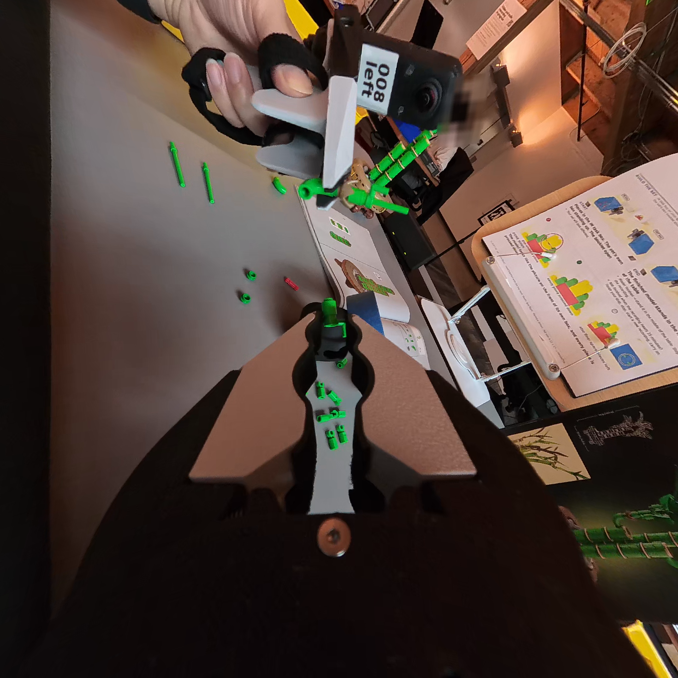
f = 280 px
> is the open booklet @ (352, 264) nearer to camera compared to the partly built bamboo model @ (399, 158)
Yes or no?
Yes.
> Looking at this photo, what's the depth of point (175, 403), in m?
Roughly 0.154 m.
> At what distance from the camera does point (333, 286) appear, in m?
Roughly 0.329 m.
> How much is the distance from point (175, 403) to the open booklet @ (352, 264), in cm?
Roughly 30.0 cm.
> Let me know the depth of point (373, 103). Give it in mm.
Roughly 240 mm.
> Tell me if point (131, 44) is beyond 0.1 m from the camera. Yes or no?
Yes.
